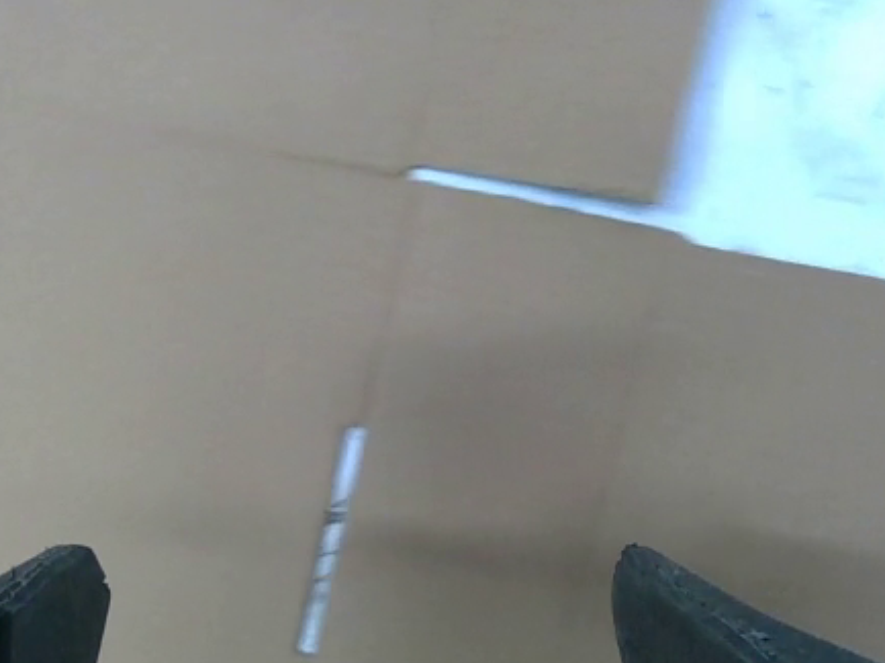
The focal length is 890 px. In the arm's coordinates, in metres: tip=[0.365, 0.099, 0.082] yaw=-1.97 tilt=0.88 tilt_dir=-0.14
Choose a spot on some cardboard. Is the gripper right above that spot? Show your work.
Cardboard: at (27, 326)
Where the gripper would land: (449, 523)
Gap right in the image ≈ -0.119 m
Gap up in the image ≈ 0.052 m
Image right, in the arm's axes = (cos(yaw), sin(yaw)) = (cos(-1.97), sin(-1.97)) = (-0.389, -0.921)
Image up, in the arm's axes = (-sin(yaw), cos(yaw)) = (0.921, -0.389)
Move = gap right * image right + gap up * image up = -0.119 * (-0.389, -0.921) + 0.052 * (0.921, -0.389) = (0.094, 0.089) m
New position = tip + move = (0.365, 0.099) + (0.094, 0.089) = (0.459, 0.188) m
Length of the move = sqrt(0.094^2 + 0.089^2) = 0.129 m
Lined up (within 0.02 m)? 0.129 >= 0.02, so no
